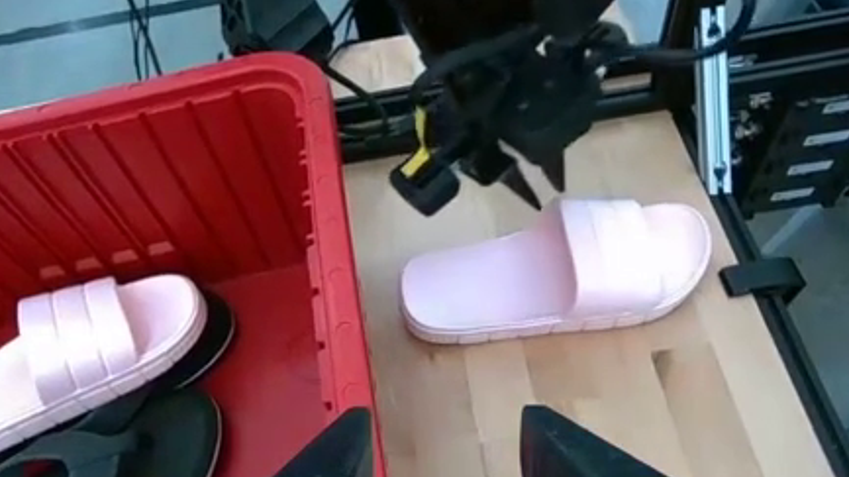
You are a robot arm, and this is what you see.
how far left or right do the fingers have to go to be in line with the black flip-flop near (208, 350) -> 158 millimeters left
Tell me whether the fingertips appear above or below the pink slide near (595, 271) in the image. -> below
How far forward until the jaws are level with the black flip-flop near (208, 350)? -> 375 millimeters
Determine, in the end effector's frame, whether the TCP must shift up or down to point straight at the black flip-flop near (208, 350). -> down
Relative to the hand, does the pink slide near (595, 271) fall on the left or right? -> right
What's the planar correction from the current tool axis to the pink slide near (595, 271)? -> 140 millimeters right; 73 millimeters down
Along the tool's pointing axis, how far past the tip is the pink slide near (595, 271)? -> 355 millimeters
